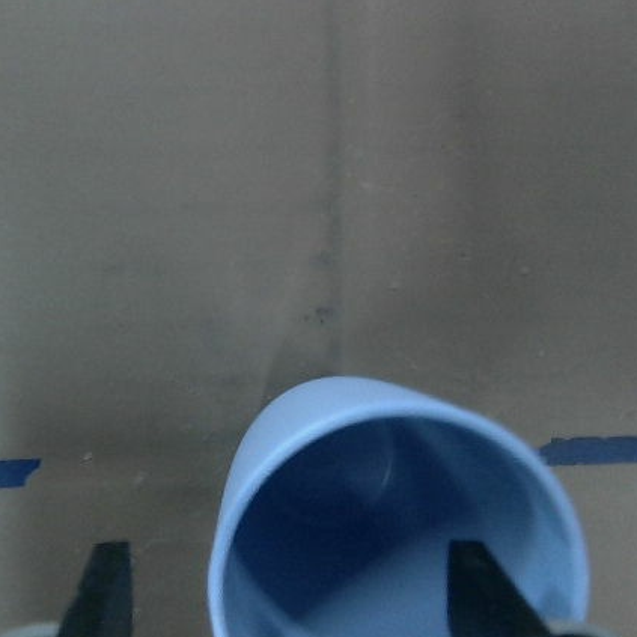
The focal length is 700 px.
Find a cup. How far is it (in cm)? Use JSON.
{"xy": [359, 475], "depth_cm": 24.2}
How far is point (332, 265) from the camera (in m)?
0.242
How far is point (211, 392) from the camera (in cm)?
24.4
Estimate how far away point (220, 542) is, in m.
0.152
